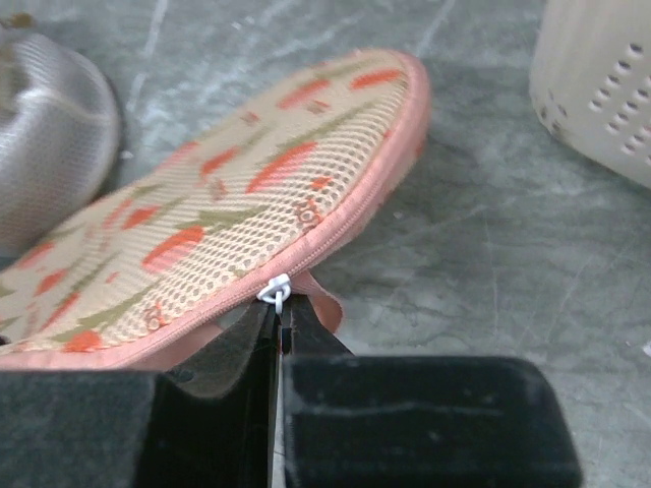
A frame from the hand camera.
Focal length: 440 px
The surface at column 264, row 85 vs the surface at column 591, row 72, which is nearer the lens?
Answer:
The surface at column 591, row 72
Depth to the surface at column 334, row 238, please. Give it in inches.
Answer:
4.9 in
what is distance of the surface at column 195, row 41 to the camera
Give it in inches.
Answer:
12.3 in
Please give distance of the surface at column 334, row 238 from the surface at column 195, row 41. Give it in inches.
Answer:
10.1 in
